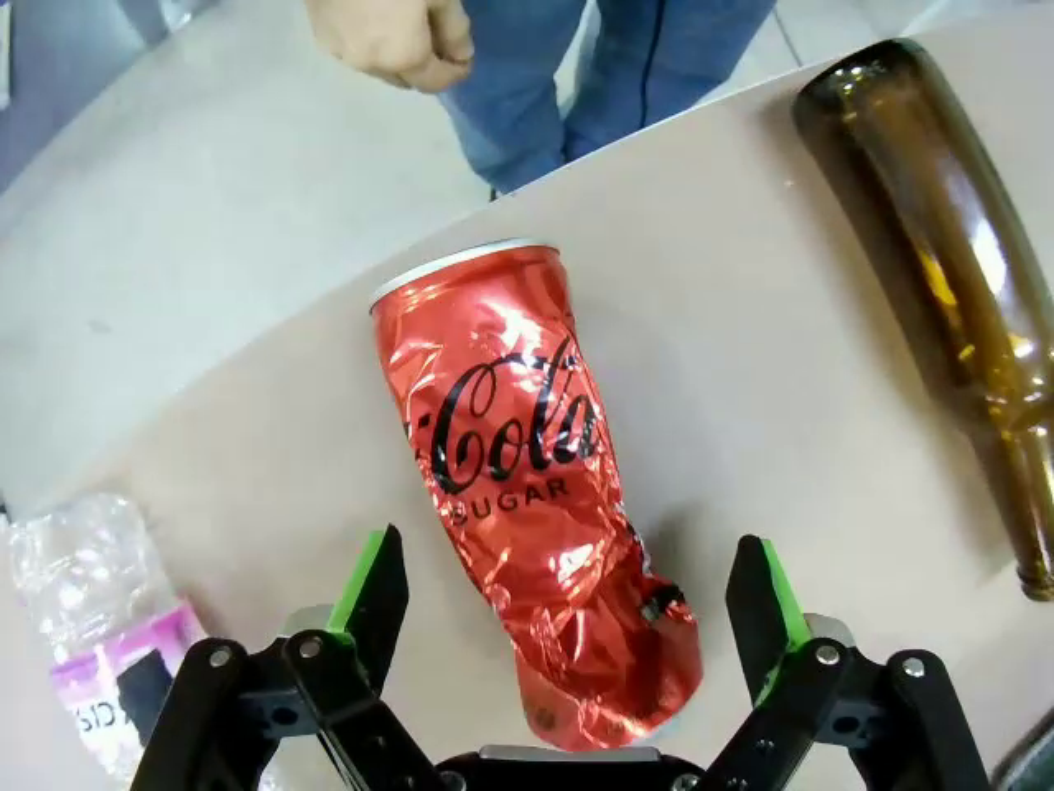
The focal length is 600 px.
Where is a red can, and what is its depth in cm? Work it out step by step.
Position in the image: (536, 511)
Edges: (449, 533), (617, 470)
Size in pixels = sqrt((617 - 449)**2 + (533 - 470)**2) = 179 px
Physical size ~ 4.1 cm
Depth = focal length * physical size / size in pixels = 600 * 4.1 / 179 = 13.7 cm
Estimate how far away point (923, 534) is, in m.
0.175
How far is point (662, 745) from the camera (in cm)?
17.6
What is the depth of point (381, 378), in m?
0.175
